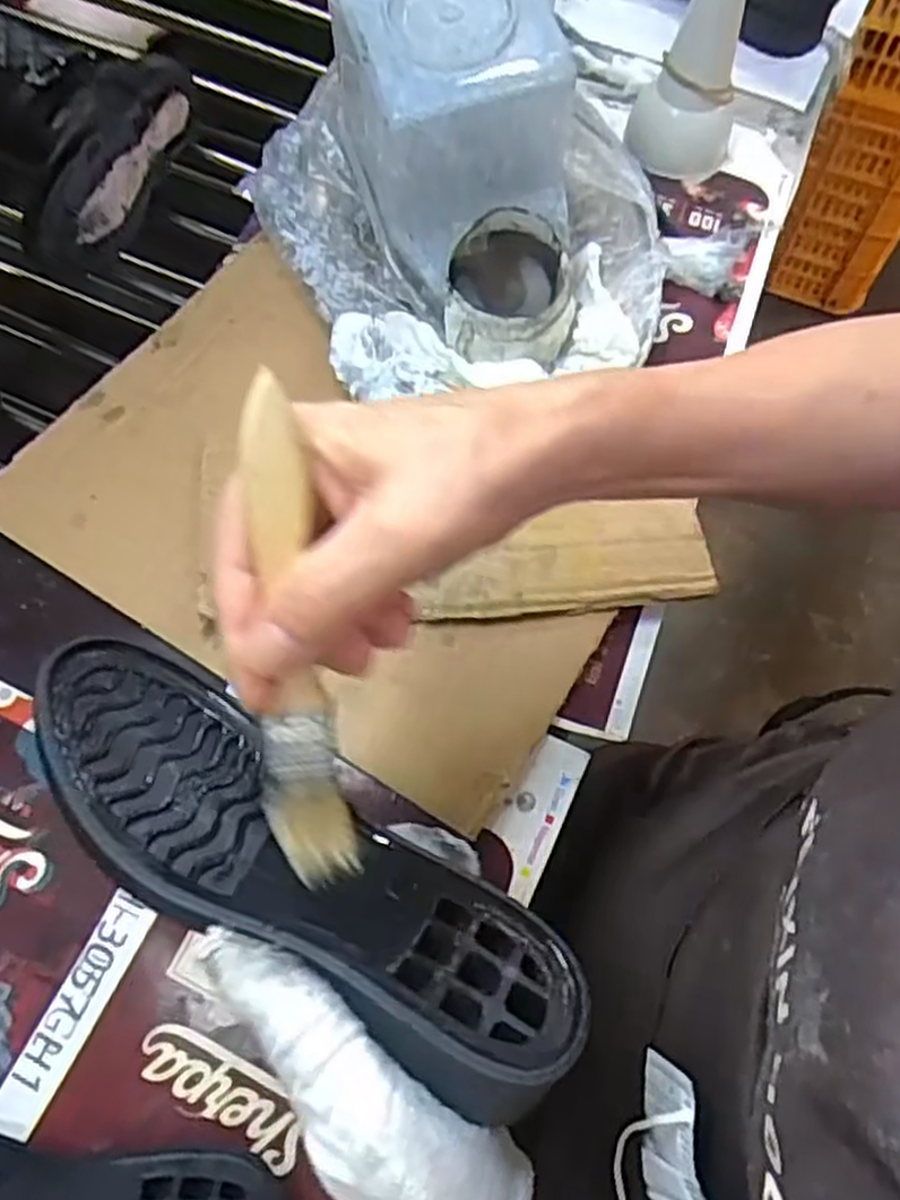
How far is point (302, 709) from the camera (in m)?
0.226
